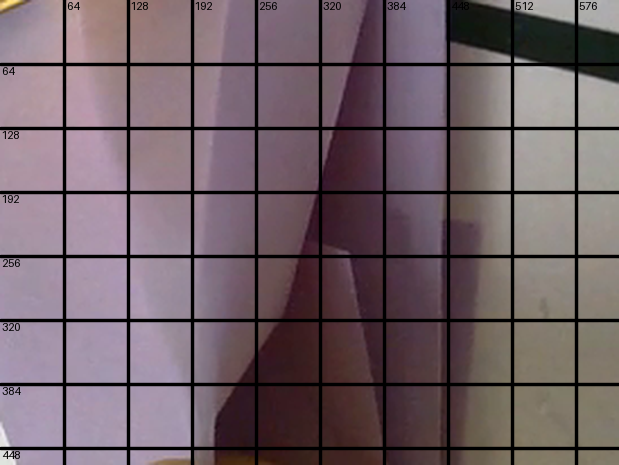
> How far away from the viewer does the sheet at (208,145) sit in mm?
~98 millimetres
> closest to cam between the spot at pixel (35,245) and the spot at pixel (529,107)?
the spot at pixel (529,107)
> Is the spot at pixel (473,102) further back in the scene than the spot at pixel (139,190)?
no
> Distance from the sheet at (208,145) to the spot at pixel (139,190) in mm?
~14 millimetres
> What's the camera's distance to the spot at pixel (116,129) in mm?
~109 millimetres
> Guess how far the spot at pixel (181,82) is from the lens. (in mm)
~101 millimetres
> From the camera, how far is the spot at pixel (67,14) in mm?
~114 millimetres
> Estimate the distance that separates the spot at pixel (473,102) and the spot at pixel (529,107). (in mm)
~5 millimetres
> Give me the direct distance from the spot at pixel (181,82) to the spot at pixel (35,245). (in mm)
~36 millimetres
